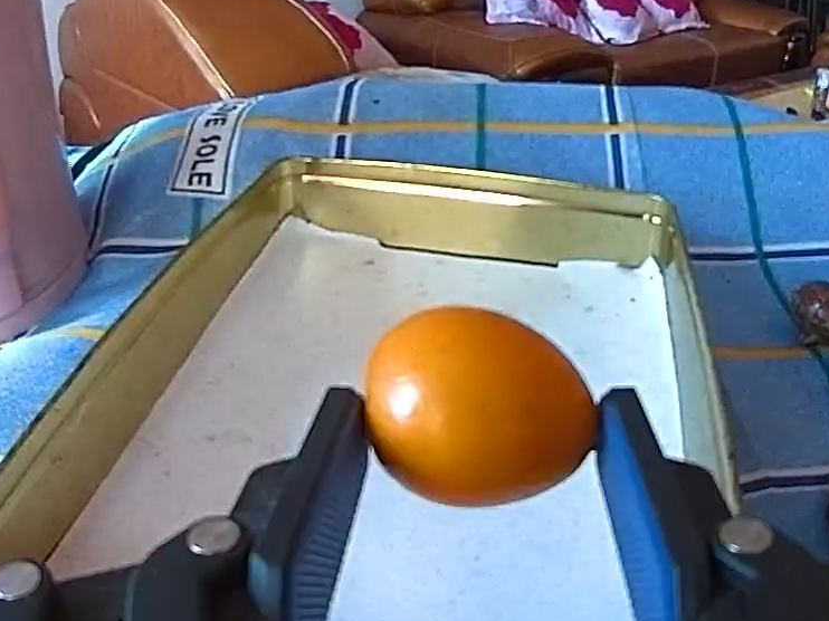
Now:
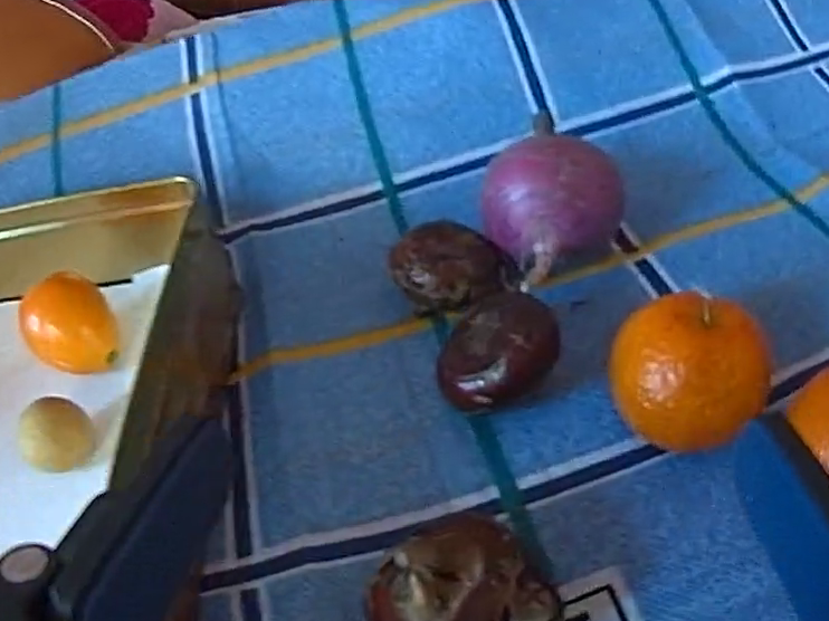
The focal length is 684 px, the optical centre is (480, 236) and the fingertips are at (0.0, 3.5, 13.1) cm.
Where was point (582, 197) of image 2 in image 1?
out of view
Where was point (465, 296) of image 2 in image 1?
out of view
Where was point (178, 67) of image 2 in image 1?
[598, 108]
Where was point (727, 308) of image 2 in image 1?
out of view
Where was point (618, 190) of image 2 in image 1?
out of view
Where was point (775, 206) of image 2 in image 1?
out of view
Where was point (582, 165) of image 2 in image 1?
out of view
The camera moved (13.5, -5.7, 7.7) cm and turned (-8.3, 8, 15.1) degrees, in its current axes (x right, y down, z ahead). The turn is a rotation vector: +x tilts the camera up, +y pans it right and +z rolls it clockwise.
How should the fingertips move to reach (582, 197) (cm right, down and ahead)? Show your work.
Match in image 1: out of view, so can't triangulate
Depth ≈ 22.8 cm
Right of the camera = (x - centre x) · depth / focal length = (582 - 480) · 22.8 / 684 = 3.4 cm
Down from the camera = (y - centre y) · depth / focal length = (197 - 236) · 22.8 / 684 = -1.3 cm
From the fingertips = (right, down, depth) - fingertips = (3.4, -1.3, 22.8) - (0.0, 3.5, 13.1) = (3.4, -4.8, 9.7) cm
Would closing now pinch that exact spot? no
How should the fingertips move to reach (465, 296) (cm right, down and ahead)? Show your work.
Match in image 1: out of view, so can't triangulate
Depth ≈ 22.6 cm
Right of the camera = (x - centre x) · depth / focal length = (465 - 480) · 22.6 / 684 = -0.5 cm
Down from the camera = (y - centre y) · depth / focal length = (296 - 236) · 22.6 / 684 = 2.0 cm
From the fingertips = (right, down, depth) - fingertips = (-0.5, 2.0, 22.6) - (0.0, 3.5, 13.1) = (-0.5, -1.5, 9.5) cm
Would closing now pinch that exact spot? no
